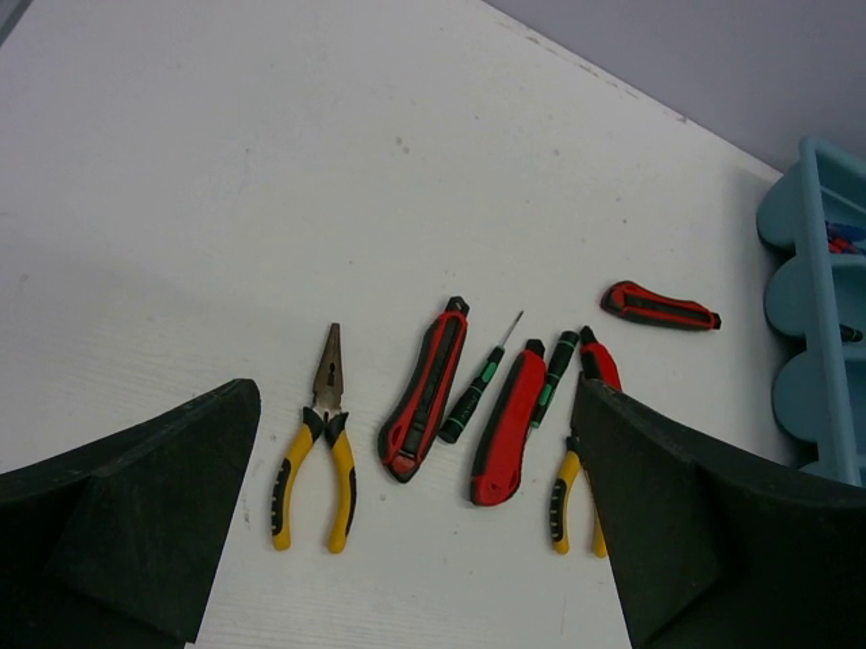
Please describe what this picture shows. The picture shows pliers, utility knives and screwdrivers laid out on a white surface between two dark gripper fingers, with a blue compartmented container at the right edge.
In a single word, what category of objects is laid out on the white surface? Tools
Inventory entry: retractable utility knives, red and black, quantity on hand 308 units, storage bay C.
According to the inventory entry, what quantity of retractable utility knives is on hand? 308 units
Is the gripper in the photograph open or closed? The gripper is open.
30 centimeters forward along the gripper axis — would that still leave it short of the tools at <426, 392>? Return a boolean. false
